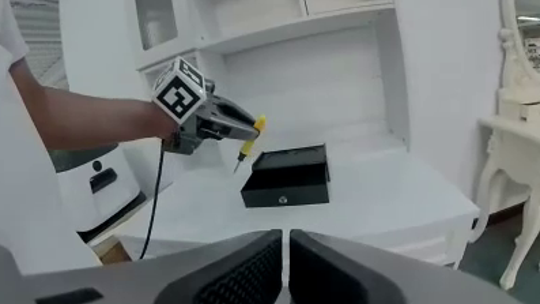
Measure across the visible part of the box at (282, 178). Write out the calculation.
True span ≈ 25.2 cm
Opposite edges: (245, 183), (328, 173)
Apparent span = sqrt((328 - 245)^2 + (183 - 173)^2) = 84 px
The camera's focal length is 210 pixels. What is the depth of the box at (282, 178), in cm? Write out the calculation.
Distance = focal length * true span / apparent span = 210 * 25.2 / 84 = 63.0 cm
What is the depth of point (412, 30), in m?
0.757
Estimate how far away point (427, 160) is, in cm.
91.4
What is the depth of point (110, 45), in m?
0.973
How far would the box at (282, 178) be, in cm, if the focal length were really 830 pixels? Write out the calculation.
Distance = focal length * true span / apparent span = 830 * 25.2 / 84 = 249.0 cm
